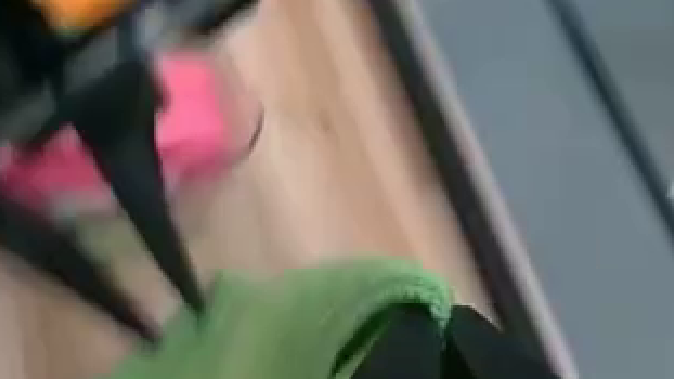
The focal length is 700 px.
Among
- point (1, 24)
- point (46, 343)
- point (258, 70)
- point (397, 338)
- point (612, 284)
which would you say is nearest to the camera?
point (397, 338)

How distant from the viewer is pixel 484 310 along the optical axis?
1.509 ft

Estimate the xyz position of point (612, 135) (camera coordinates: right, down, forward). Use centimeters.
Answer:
(69.9, -13.7, 174.3)

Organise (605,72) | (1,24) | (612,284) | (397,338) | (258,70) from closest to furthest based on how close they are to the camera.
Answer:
1. (397,338)
2. (1,24)
3. (258,70)
4. (612,284)
5. (605,72)

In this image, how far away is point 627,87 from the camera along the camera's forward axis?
1.831 metres

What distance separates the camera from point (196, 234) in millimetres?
433

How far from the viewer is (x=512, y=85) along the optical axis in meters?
1.743

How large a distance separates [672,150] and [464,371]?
1896mm

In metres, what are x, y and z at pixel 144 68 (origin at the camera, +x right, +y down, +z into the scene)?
(-0.059, -0.037, 0.221)

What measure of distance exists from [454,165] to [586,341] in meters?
1.125

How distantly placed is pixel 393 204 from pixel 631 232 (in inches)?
52.13

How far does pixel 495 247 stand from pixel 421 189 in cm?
6.5

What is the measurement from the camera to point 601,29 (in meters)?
1.905

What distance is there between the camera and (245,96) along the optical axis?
1.593 feet

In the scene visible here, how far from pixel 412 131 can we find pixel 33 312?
272 millimetres

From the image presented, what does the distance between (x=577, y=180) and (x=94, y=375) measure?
4.786 feet

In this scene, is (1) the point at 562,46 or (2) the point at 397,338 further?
(1) the point at 562,46

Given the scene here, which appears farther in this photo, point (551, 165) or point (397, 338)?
point (551, 165)

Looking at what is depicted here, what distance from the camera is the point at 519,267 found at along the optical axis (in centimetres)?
46.3

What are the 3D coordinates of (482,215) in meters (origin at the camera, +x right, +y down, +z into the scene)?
(0.100, 0.018, 0.476)

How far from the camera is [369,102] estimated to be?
510 millimetres

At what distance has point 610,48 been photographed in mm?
1879

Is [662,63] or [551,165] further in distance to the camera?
[662,63]
